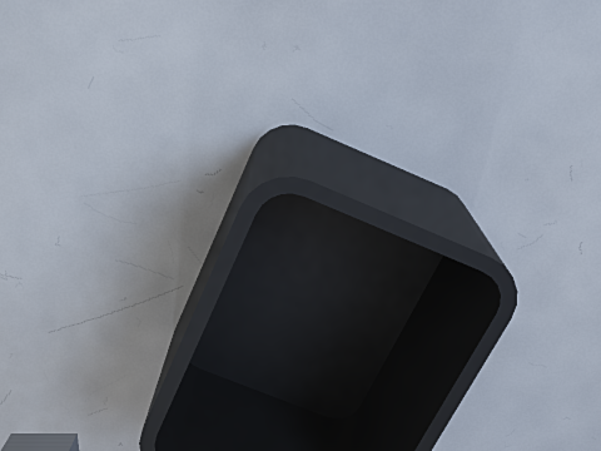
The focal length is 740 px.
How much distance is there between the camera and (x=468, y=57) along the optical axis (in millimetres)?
246

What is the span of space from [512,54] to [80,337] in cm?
18.5

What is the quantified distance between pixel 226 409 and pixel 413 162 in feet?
0.360

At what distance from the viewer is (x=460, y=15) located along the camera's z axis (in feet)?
0.791

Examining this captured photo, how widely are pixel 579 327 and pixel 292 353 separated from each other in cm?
10.8

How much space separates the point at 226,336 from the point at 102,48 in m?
0.112

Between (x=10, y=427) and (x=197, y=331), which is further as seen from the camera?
(x=10, y=427)

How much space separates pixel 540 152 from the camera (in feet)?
0.843

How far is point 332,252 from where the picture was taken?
0.266 m

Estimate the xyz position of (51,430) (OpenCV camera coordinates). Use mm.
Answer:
(-99, 82, 295)

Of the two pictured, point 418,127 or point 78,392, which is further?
point 78,392

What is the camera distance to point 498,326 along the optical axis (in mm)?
209

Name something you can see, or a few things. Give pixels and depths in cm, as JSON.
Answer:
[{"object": "bin", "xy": [331, 310], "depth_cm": 27.4}]

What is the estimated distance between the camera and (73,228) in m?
0.265

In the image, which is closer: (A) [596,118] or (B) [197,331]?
(B) [197,331]

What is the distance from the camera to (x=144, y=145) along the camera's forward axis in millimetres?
255

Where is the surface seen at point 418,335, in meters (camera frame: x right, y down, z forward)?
(0.041, 0.038, 0.258)

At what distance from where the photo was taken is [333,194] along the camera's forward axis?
19.6 centimetres
